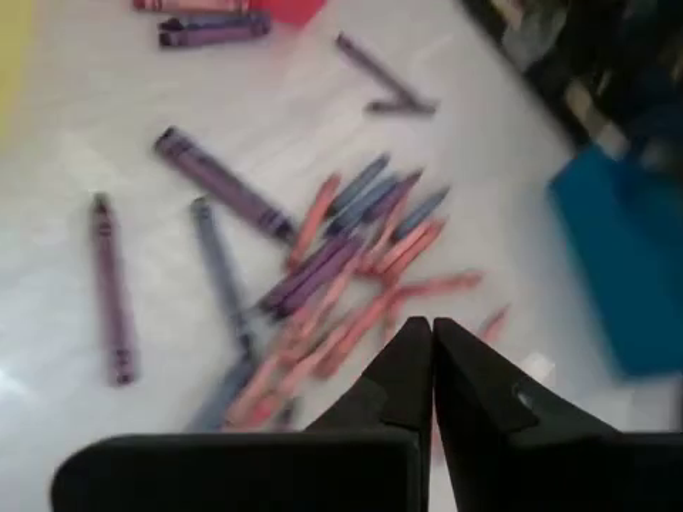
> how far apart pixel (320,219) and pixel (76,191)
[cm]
13
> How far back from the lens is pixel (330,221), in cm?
32
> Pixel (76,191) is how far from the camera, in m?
0.23
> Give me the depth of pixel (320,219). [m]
0.31
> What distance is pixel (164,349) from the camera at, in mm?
223
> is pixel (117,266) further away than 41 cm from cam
no
